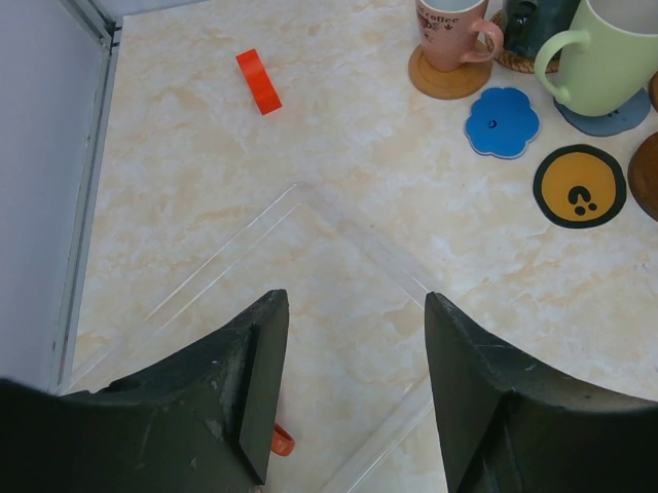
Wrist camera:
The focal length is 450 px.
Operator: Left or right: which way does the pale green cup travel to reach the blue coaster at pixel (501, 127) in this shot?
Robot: Left.
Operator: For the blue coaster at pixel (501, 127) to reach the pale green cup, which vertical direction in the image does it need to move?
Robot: Up.
